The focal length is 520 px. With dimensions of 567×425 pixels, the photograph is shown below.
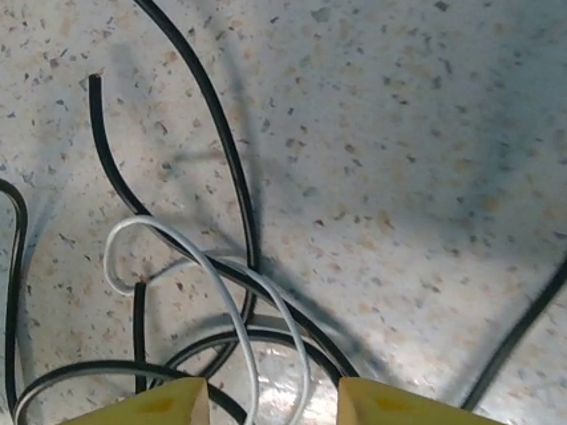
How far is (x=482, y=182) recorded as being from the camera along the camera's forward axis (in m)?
0.119

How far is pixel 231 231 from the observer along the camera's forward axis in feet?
0.468

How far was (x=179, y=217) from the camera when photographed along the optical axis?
148mm

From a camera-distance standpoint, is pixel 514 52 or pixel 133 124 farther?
pixel 133 124

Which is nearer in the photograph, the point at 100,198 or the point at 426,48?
the point at 426,48

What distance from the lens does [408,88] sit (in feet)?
0.397

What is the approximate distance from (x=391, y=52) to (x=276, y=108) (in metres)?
0.031

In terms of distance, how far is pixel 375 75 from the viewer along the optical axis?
0.123 meters

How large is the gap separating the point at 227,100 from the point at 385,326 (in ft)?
0.234

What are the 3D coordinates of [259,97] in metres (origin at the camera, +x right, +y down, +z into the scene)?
(-0.006, -0.030, 0.133)

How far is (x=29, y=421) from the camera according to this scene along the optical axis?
18.3cm

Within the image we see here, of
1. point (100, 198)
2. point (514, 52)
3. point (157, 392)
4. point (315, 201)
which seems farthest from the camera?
point (100, 198)

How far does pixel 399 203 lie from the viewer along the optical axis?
0.126 metres

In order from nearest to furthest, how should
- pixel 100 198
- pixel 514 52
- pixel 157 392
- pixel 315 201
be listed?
pixel 157 392, pixel 514 52, pixel 315 201, pixel 100 198

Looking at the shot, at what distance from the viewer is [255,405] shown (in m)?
0.143

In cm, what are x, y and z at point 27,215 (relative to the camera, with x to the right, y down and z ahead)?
(-8.4, 0.1, 16.7)

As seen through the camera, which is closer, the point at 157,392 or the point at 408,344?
the point at 157,392

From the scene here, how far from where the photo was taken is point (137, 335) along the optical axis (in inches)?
6.16

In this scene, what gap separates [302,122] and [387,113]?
21mm

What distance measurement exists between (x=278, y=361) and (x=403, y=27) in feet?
0.303

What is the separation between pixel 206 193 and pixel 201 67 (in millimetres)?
34

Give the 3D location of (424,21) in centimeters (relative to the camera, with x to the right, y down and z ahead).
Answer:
(3.2, -4.3, 11.8)

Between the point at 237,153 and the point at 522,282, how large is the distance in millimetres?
75
